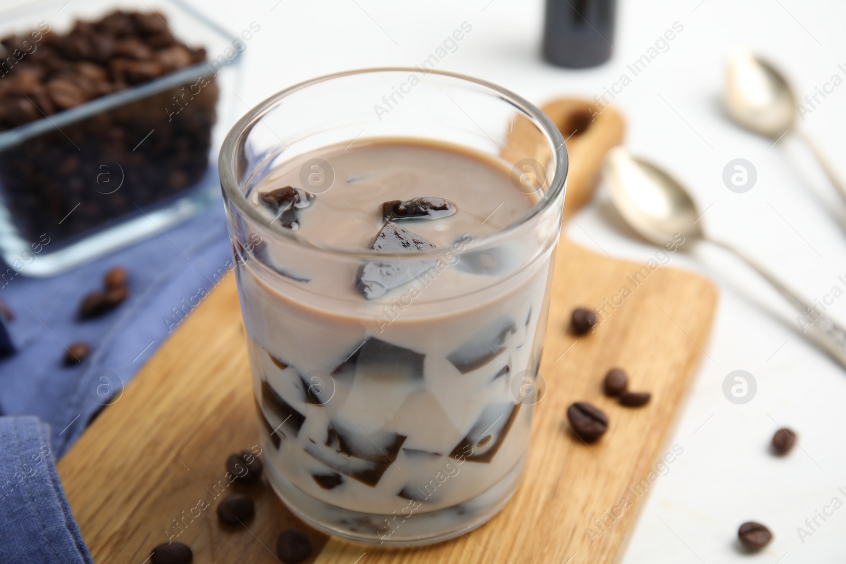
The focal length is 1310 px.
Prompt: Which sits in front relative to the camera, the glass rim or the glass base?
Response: The glass rim

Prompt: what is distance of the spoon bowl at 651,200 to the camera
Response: About 45.3 cm

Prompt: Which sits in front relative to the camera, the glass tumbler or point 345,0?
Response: The glass tumbler

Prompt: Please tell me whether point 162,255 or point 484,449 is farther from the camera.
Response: Point 162,255

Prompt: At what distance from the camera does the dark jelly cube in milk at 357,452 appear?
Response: About 30.5 cm

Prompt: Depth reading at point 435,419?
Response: About 29.9 cm

